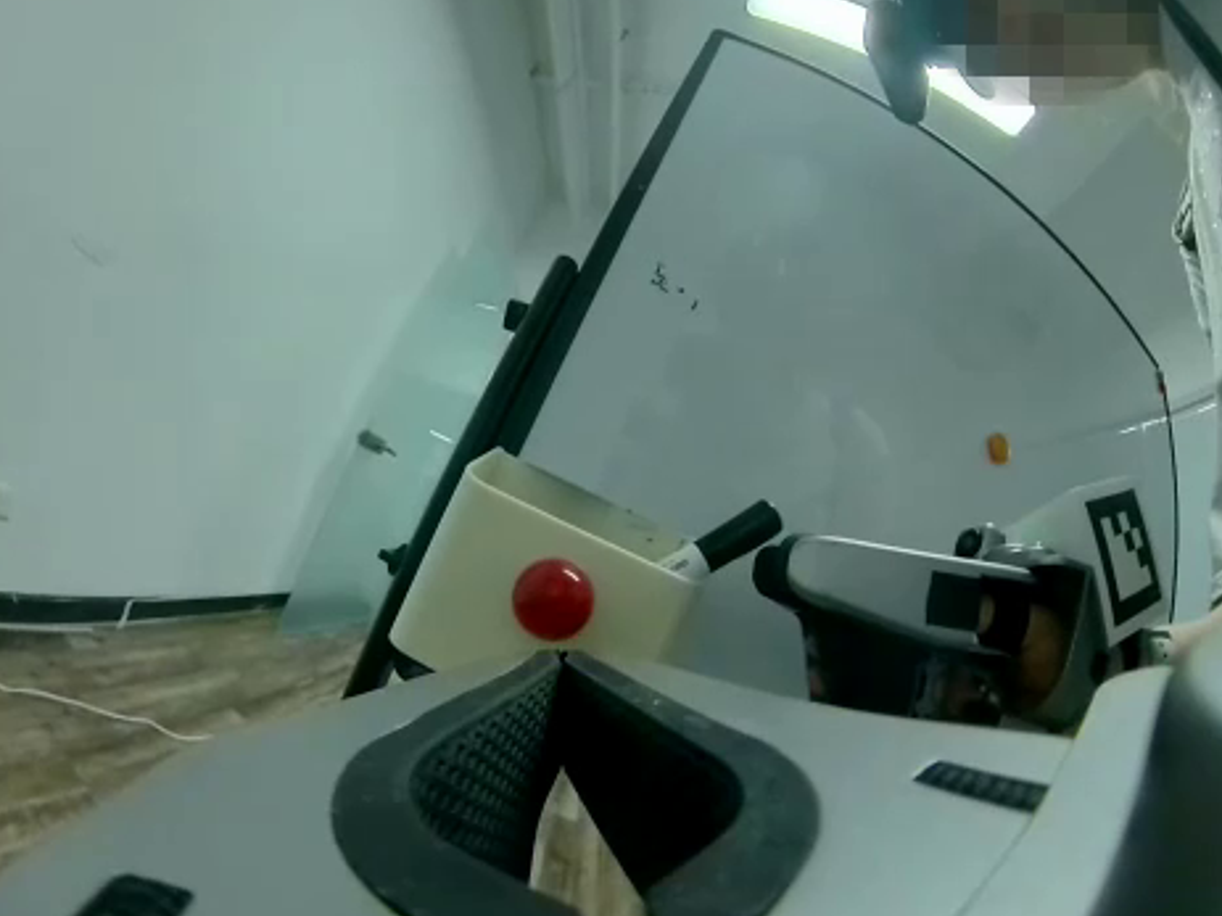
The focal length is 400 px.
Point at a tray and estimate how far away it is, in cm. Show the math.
Location: (505, 555)
Edge pixels: (432, 543), (663, 653)
Apparent size = √((663 − 432)² + (653 − 543)²) = 256 px
Real size ≈ 10.7 cm
Distance from the camera = focal length × real size / apparent size = 400 × 10.7 / 256 = 16.7 cm
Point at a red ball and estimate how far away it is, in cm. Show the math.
Location: (552, 600)
Edge pixels: (513, 600), (595, 600)
Apparent size = 595 − 513 = 82 px
Real size ≈ 3.0 cm
Distance from the camera = focal length × real size / apparent size = 400 × 3.0 / 82 = 14.6 cm
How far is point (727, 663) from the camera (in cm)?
24.9
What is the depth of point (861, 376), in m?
0.293
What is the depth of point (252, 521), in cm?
144.3
